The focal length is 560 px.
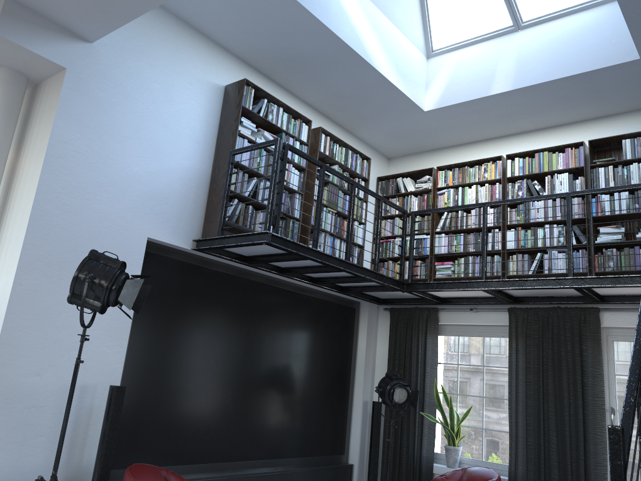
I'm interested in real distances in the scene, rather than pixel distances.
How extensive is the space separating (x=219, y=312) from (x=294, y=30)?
2.79 m

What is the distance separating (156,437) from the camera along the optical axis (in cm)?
480

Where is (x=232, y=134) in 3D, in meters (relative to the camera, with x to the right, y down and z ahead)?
(-0.84, -1.01, 5.27)

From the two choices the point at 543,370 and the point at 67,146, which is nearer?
the point at 67,146

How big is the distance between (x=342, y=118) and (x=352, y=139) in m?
0.47

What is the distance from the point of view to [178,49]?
513 centimetres

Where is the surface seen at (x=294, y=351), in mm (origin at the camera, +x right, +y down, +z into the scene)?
(-290, 1233, 6240)

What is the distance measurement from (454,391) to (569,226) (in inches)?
98.7

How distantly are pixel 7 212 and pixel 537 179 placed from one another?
5.37 m

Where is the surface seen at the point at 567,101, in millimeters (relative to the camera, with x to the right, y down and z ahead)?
(2666, -1497, 5948)

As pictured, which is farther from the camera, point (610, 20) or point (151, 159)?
point (610, 20)

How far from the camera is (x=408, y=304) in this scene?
7083mm

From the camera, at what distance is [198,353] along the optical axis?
5203mm

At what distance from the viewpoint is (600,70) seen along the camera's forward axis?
5.32 meters

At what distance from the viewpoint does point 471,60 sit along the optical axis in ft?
20.5

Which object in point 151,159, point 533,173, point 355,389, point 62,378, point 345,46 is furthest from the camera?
point 355,389

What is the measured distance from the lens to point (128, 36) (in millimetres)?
4713

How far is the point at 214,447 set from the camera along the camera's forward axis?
528 centimetres

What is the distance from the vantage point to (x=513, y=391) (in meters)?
6.03

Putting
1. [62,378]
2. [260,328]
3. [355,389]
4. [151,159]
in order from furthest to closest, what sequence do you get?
[355,389]
[260,328]
[151,159]
[62,378]

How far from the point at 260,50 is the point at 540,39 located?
9.59ft

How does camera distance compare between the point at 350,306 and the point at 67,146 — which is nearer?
the point at 67,146

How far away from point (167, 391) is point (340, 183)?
2968 millimetres
